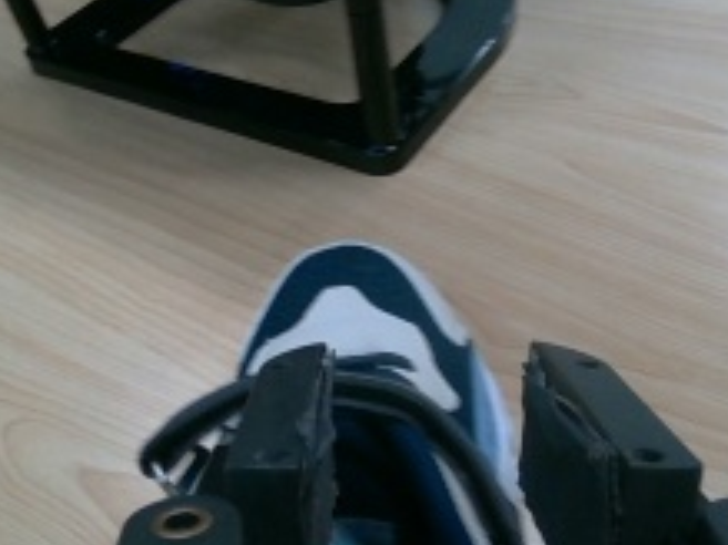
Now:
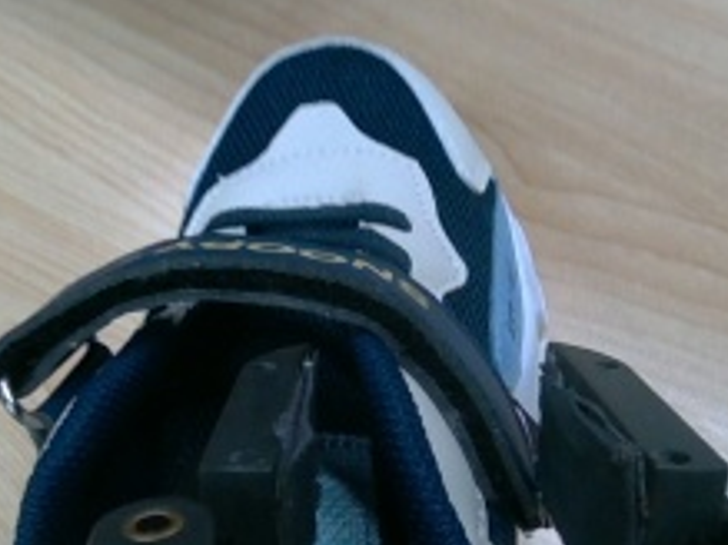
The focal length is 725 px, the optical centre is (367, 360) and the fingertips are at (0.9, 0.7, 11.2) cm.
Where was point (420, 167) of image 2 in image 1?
[417, 329]
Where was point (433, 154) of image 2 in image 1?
[426, 320]
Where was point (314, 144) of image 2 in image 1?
[338, 314]
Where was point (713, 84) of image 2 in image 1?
[625, 270]
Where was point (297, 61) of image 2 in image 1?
[321, 256]
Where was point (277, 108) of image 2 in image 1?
[307, 289]
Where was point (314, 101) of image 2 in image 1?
[335, 284]
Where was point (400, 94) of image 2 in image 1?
[397, 279]
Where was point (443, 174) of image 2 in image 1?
[434, 333]
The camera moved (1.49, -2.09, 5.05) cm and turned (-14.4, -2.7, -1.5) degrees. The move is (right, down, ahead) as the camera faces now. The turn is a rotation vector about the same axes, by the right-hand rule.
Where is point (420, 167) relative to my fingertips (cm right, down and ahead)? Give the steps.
Same point in image 1: (417, 329)
Lens distortion: small
With the camera's turn undone = (417, 329) rotated by (14.4, 2.7, 1.5) degrees = (458, 142)
Parallax in x = 458 − 420 = 38 px
Pixels from centre = 458 − 367 = 91 px
Depth = (focal length × move right − pixels from centre × move ahead) ÷ parallax = (725 × 1.49 − 91 × 5.05) ÷ 38 = (1080.25 − 459.55) ÷ 38 = 620.7 ÷ 38 = 16.3 cm
Right of the camera = (x − centre x) × depth ÷ focal length = (420 − 367) × 16.3 ÷ 725 = 1.2 cm
Down from the camera = (y − centre y) × depth ÷ focal length = (167 − 360) × 16.3 ÷ 725 = -4.3 cm
Offset = (right, down, depth) − fingertips = (1.2, -4.3, 16.3) − (0.9, 0.7, 11.2) = (0.3, -5.0, 5.1) cm
Between the fingers? no
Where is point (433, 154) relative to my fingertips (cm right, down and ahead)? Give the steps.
Same point in image 1: (426, 320)
Lens distortion: small
With the camera's turn undone = (426, 320) rotated by (14.4, 2.7, 1.5) degrees = (468, 132)
Parallax in x = 468 − 433 = 35 px
Pixels from centre = 468 − 367 = 101 px
Depth = (focal length × move right − pixels from centre × move ahead) ÷ parallax = (725 × 1.49 − 101 × 5.05) ÷ 35 = (1080.25 − 510.05) ÷ 35 = 570.2 ÷ 35 = 16.3 cm
Right of the camera = (x − centre x) × depth ÷ focal length = (433 − 367) × 16.3 ÷ 725 = 1.5 cm
Down from the camera = (y − centre y) × depth ÷ focal length = (154 − 360) × 16.3 ÷ 725 = -4.6 cm
Offset = (right, down, depth) − fingertips = (1.5, -4.6, 16.3) − (0.9, 0.7, 11.2) = (0.6, -5.3, 5.1) cm
Between the fingers? no
